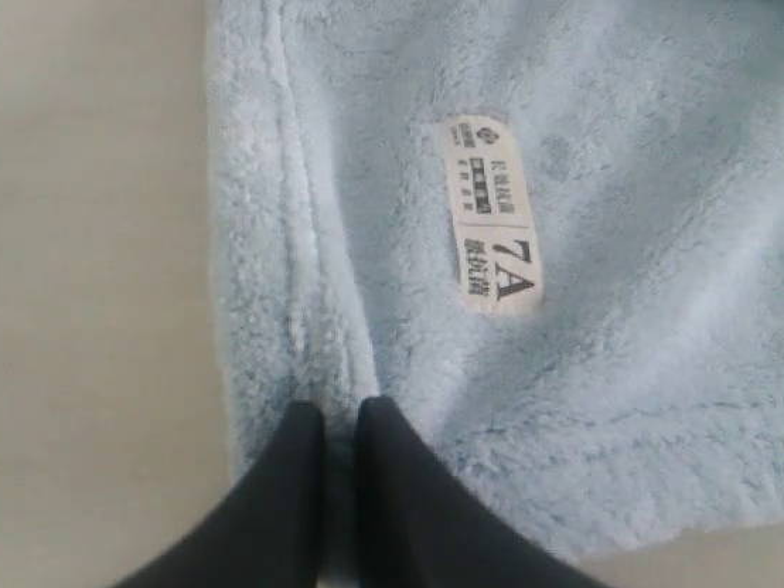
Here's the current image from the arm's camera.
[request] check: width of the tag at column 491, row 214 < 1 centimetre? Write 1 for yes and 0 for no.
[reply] 0
